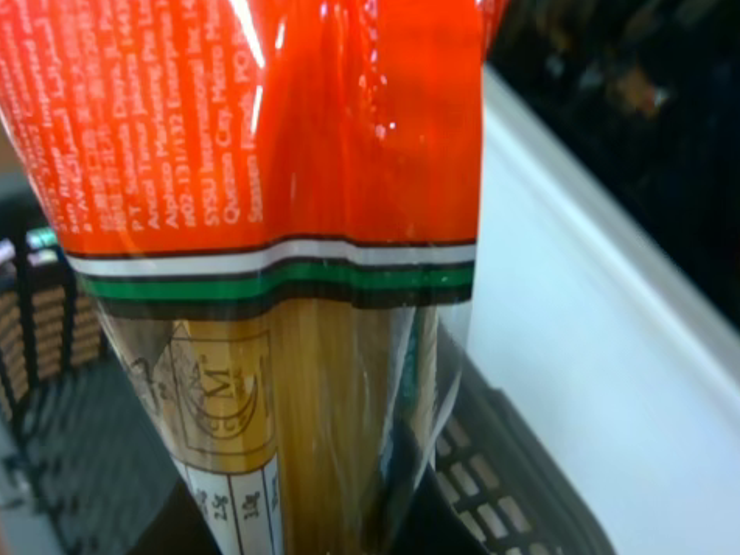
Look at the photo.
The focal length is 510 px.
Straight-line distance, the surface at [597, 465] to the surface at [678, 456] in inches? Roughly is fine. 3 inches
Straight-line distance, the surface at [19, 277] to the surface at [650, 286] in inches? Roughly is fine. 18 inches
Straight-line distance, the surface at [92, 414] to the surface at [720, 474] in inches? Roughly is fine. 20 inches
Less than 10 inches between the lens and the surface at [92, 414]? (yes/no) no
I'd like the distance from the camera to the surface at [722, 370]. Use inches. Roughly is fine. 16 inches
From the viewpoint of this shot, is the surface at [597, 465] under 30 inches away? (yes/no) yes
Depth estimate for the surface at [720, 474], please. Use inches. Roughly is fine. 16 inches
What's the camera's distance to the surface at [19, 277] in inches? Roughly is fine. 12 inches
